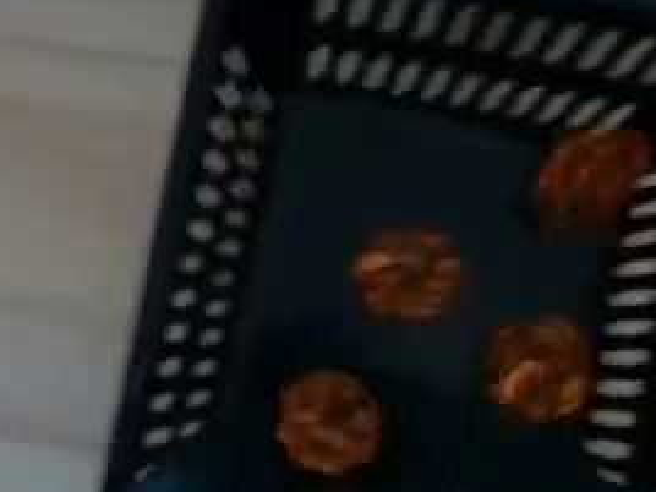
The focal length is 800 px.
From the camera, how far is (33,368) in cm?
19.3

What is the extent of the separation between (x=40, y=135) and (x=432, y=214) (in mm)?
102

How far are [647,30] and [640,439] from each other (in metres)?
0.087

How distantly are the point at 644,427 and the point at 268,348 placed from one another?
8.7 centimetres

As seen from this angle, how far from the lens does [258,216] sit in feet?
0.655

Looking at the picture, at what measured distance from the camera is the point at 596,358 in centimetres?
19.9

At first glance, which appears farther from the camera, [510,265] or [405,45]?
[510,265]

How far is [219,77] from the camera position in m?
0.161

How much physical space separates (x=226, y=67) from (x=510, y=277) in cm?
8.8

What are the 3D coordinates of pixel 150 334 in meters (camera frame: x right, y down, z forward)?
(-0.033, 0.016, 0.146)

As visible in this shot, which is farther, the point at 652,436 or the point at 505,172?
the point at 505,172

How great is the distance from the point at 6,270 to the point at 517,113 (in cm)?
13.4

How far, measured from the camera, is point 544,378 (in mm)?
191

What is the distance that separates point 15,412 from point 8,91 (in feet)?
0.270

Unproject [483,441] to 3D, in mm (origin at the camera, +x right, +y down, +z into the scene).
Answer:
(18, 23, 94)

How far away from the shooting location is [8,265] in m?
0.197

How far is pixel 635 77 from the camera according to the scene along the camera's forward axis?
0.586ft

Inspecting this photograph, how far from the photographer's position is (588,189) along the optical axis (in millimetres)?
198

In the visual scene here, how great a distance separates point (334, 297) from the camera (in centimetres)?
19.9

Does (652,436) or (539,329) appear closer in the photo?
(652,436)

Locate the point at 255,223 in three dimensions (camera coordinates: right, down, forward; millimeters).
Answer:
(-18, -5, 199)
